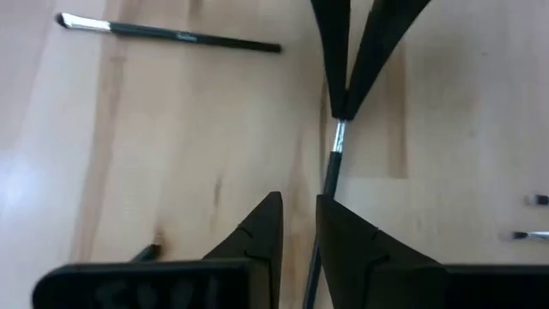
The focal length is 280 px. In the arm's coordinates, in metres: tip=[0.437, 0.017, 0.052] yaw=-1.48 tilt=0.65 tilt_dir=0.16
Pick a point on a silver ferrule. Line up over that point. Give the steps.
Silver ferrule: pixel (75, 21)
Going straight down, the gripper lands at: (300, 214)
Error right in the picture ~ -0.138 m
Error up in the picture ~ 0.118 m
Picture right, in the arm's axes = (cos(yaw), sin(yaw)) = (cos(-1.48), sin(-1.48)) = (0.091, -0.996)
Picture up, in the arm's axes = (-sin(yaw), cos(yaw)) = (0.996, 0.091)
Move = error right * picture right + error up * picture up = -0.138 * (0.091, -0.996) + 0.118 * (0.996, 0.091) = (0.105, 0.148) m
New position = tip + move = (0.437, 0.017) + (0.105, 0.148) = (0.542, 0.165) m
Length of the move = sqrt(0.105**2 + 0.148**2) = 0.181 m
Already lined up (within 0.02 m)? 0.181 >= 0.02, so no
